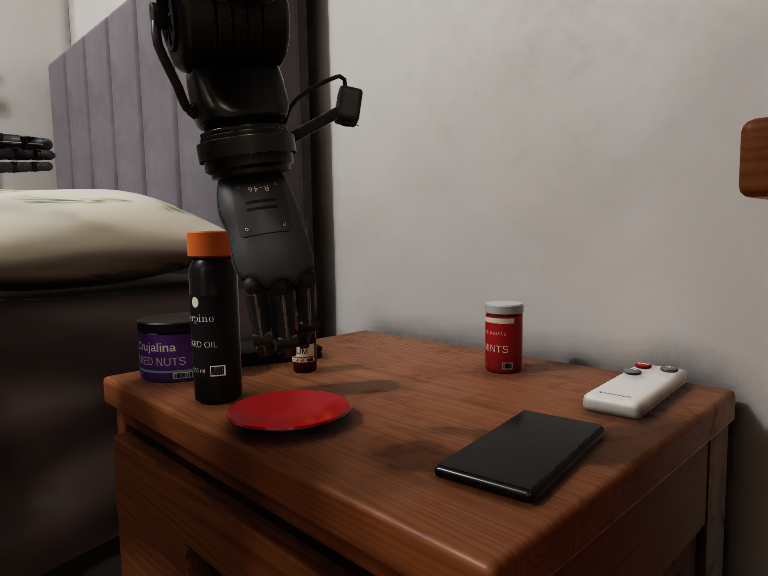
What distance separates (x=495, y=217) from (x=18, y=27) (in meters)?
1.95

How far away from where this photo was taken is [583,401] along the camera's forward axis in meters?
0.52

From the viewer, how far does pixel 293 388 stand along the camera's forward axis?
61.8 centimetres

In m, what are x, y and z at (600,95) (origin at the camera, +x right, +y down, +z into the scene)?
(0.259, -0.230, 0.673)

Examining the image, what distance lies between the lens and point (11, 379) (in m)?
0.69

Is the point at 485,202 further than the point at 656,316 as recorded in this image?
Yes

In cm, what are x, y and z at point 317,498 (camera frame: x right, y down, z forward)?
(-4.5, 14.3, 38.3)

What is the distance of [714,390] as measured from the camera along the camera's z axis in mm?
581

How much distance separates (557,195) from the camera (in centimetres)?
72.3

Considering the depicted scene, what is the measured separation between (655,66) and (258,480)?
59.4 cm

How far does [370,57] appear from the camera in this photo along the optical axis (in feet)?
3.10

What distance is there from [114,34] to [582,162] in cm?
130.6

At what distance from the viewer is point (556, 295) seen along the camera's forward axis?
735mm

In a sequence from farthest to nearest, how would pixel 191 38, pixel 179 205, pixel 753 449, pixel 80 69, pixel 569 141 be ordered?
pixel 80 69 → pixel 179 205 → pixel 569 141 → pixel 753 449 → pixel 191 38

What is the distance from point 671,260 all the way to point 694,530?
11.02 inches

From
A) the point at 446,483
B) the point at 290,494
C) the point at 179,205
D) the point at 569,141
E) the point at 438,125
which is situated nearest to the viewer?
the point at 446,483

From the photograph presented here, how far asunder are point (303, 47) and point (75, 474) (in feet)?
2.57

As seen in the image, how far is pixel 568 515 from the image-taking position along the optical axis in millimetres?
337

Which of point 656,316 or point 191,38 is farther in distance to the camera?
point 656,316

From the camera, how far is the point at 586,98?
0.69 metres

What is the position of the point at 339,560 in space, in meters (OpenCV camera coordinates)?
(-0.055, 0.334, 0.689)

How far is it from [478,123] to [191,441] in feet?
1.85

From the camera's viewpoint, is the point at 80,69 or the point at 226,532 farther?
the point at 80,69
